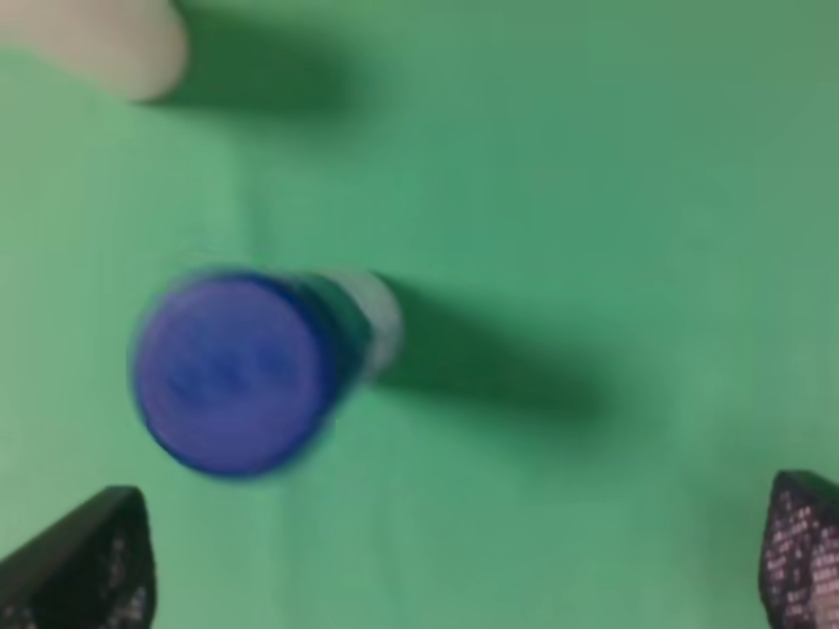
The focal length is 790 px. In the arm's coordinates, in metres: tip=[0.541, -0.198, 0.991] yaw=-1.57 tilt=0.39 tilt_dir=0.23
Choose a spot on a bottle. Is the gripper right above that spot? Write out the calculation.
Bottle: at (126, 46)
Where the gripper would land: (471, 380)
Gap right in the image ≈ -0.129 m
Gap up in the image ≈ 0.132 m
Image right, in the arm's axes = (cos(yaw), sin(yaw)) = (cos(-1.57), sin(-1.57)) = (0.001, -1.000)
Image up, in the arm's axes = (-sin(yaw), cos(yaw)) = (1.000, 0.001)
Move = gap right × image right + gap up × image up = -0.129 × (0.001, -1.000) + 0.132 × (1.000, 0.001) = (0.132, 0.129) m
Target = tip + move = (0.541, -0.198) + (0.132, 0.129) = (0.673, -0.069) m
Distance to move = √(0.132² + 0.129²) = 0.185 m
Lined up (within 0.02 m)? 0.185 ≥ 0.02, so no
